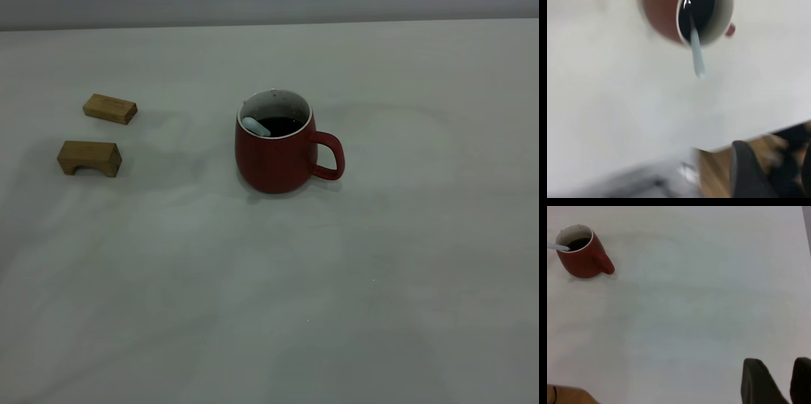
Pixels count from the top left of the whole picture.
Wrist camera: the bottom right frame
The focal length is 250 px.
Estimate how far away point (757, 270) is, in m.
0.58
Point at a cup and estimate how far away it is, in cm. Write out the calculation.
Pixel: (582, 261)
Opposite edges: (566, 270), (599, 240)
Span in the image = √((599 - 566)² + (270 - 240)²) = 45 px
Physical span ≈ 10.0 cm
Depth = focal length · physical span / span in the image = 250 · 10.0 / 45 = 55.6 cm
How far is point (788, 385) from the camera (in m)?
0.46
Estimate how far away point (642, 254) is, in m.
0.61
